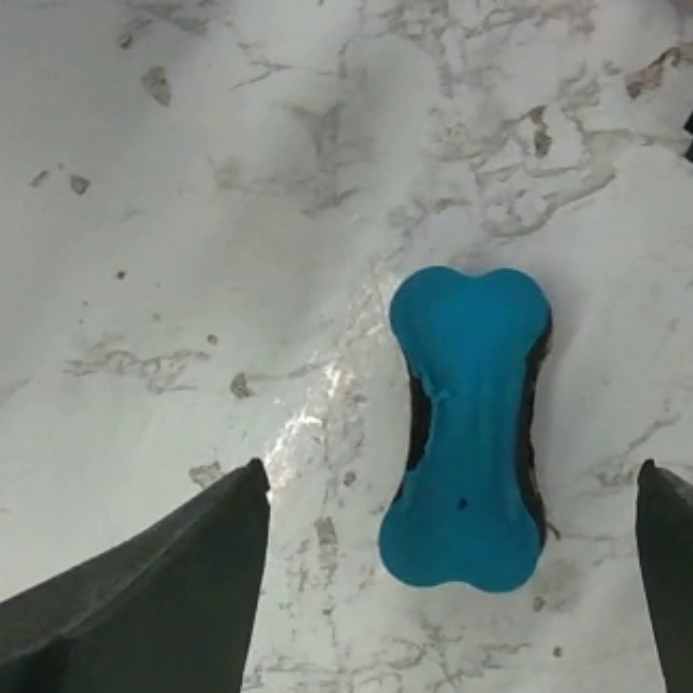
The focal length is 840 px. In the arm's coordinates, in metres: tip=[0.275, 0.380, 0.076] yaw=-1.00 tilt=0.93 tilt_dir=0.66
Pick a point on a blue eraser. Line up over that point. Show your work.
Blue eraser: pixel (462, 520)
Spot straight below the gripper: (474, 473)
Gap right in the image: about -0.003 m
Gap up in the image: about -0.010 m
Image right, in the arm's axes = (cos(yaw), sin(yaw)) = (cos(-1.00), sin(-1.00)) = (0.540, -0.841)
Image up, in the arm's axes = (-sin(yaw), cos(yaw)) = (0.841, 0.540)
Move = gap right * image right + gap up * image up = -0.003 * (0.540, -0.841) + (-0.010) * (0.841, 0.540) = (-0.010, -0.003) m
Goal = tip + move = (0.275, 0.380) + (-0.010, -0.003) = (0.265, 0.377) m
Distance to move = sqrt((-0.010)^2 + (-0.003)^2) = 0.010 m
Lined up already (within 0.02 m)? 0.010 < 0.02, so yes
